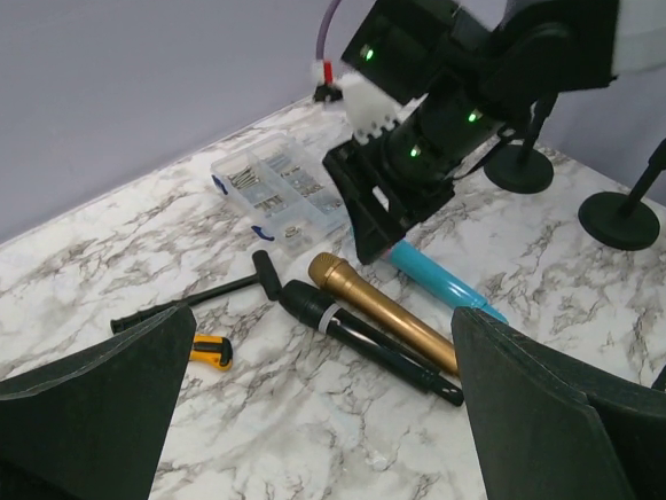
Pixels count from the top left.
* **nearer the camera, pixel x=449, y=291 or pixel x=547, y=223:** pixel x=449, y=291
* **distance camera to pixel x=303, y=111 (mm):** 839
* **pixel x=117, y=492 → pixel x=547, y=223 length (mm):** 670
* **deeper object, pixel x=268, y=342 vs pixel x=140, y=162:** pixel x=140, y=162
* **camera depth of pixel x=413, y=211 (mm):** 388
* **sensor-to-pixel x=117, y=492 distance (mm):** 99
* **distance from pixel x=268, y=342 to pixel x=303, y=111 (mm):** 480
